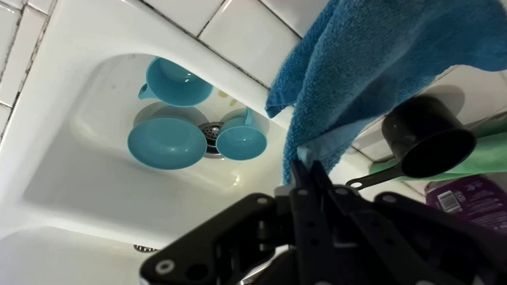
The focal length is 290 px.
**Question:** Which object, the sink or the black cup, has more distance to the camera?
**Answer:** The black cup

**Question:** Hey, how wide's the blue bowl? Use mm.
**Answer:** 145 mm

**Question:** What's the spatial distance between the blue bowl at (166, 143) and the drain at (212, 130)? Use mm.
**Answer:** 94 mm

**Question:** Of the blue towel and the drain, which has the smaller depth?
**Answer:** The blue towel

